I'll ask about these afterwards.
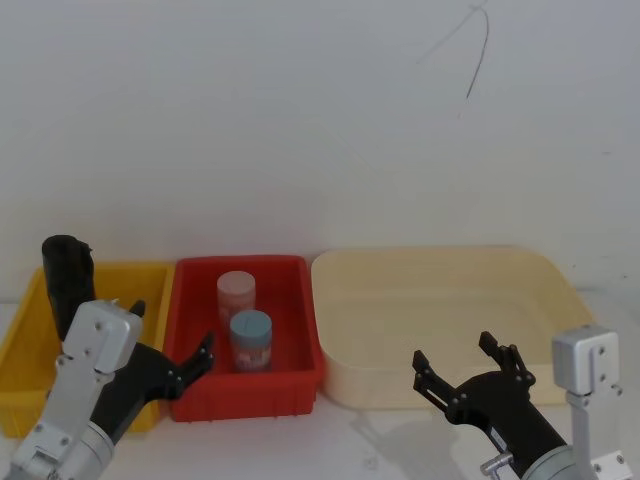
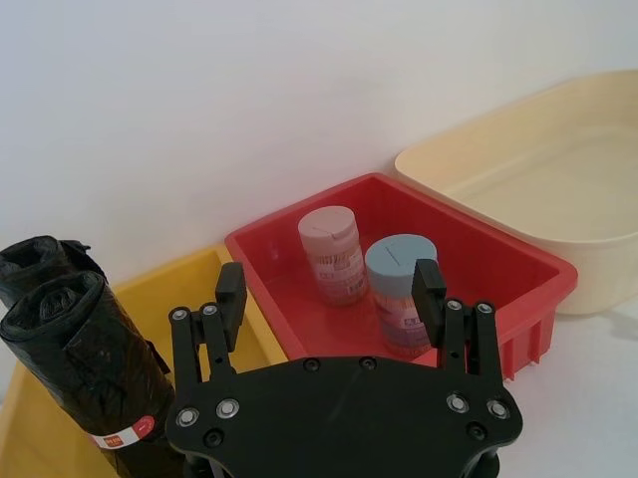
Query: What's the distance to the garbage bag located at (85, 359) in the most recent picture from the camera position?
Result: 6.6 inches.
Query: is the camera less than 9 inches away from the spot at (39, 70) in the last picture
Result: No.
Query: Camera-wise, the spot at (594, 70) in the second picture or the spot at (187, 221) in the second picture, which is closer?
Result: The spot at (187, 221) in the second picture.
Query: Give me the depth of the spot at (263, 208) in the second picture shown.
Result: 15.9 inches.
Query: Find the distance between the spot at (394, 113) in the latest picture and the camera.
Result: 17.4 inches.
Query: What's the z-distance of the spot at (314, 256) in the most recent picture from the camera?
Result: 13.7 inches.
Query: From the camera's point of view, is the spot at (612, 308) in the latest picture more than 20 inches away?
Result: No.
